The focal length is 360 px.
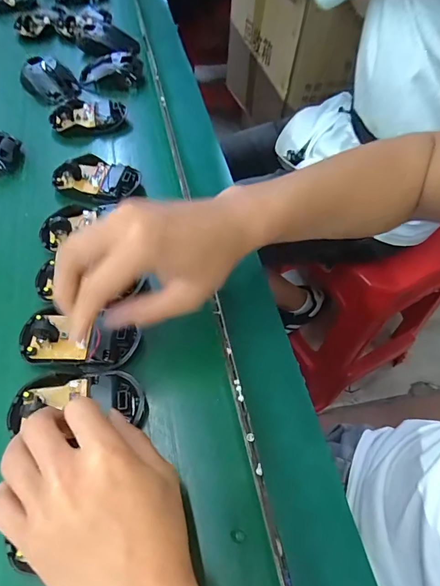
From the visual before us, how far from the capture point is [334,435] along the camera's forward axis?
1.599ft

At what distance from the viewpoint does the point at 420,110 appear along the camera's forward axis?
55.3cm

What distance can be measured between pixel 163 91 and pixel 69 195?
23.3 centimetres

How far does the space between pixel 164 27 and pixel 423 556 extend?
30.68 inches

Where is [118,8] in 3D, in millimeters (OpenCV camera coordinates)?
(-179, -485, 679)

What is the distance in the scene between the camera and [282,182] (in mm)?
293

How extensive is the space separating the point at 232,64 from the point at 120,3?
1.999 ft

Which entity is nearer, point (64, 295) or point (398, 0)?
point (64, 295)

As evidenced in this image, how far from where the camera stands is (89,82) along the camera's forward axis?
53.6 centimetres

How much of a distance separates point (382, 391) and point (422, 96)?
82.1 cm

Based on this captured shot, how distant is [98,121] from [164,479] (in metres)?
0.434

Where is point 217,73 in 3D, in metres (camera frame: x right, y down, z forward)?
(-0.030, -1.253, 2.276)

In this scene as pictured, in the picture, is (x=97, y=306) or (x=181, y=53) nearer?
(x=97, y=306)

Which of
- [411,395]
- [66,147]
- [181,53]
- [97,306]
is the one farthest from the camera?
[411,395]

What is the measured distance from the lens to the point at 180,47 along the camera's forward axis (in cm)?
59.3

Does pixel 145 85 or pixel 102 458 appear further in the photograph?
pixel 145 85

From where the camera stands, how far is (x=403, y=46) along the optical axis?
20.78 inches

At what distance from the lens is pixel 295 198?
0.290 metres

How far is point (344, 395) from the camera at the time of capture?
3.523 feet

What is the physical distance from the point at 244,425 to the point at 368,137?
1.766ft

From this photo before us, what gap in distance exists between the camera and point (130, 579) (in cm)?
14.7

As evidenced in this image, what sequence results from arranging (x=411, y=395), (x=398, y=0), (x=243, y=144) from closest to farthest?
(x=398, y=0) < (x=243, y=144) < (x=411, y=395)

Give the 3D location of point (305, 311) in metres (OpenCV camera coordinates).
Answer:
(0.204, 0.050, 0.889)
